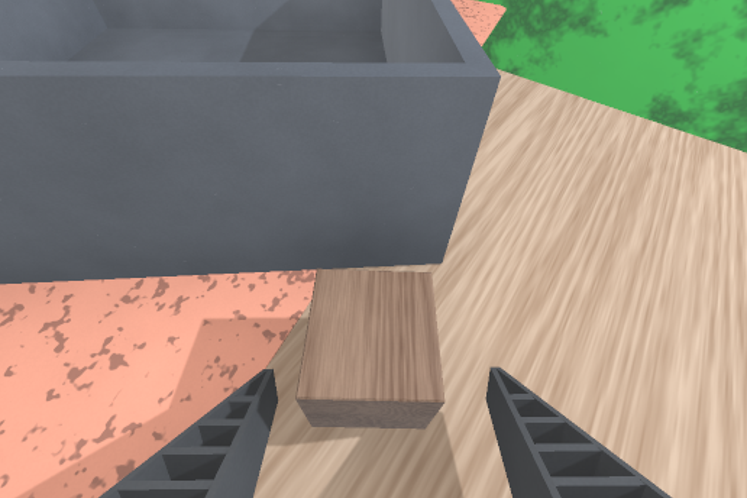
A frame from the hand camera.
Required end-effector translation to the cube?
Left 3 mm, up 19 mm and back 6 mm
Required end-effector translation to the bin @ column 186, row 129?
Left 54 mm, up 76 mm and forward 16 mm
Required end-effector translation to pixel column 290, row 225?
Left 34 mm, up 37 mm and forward 37 mm
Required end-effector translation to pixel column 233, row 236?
Left 56 mm, up 32 mm and forward 38 mm
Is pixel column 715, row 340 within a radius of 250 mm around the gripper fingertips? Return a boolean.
True
